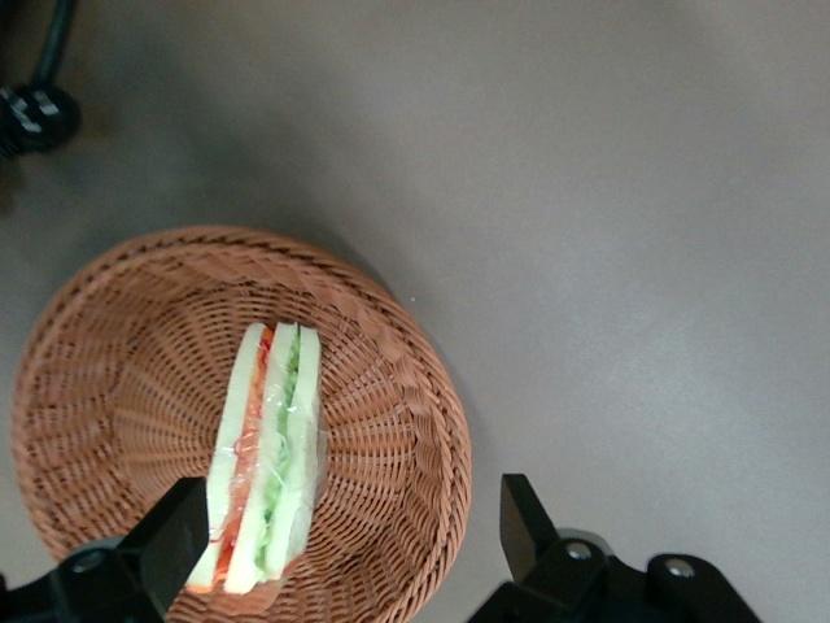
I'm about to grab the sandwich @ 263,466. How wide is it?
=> About 2.1 inches.
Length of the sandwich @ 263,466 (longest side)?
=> It's 5.7 inches long.
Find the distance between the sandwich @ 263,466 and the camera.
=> About 10.1 inches.
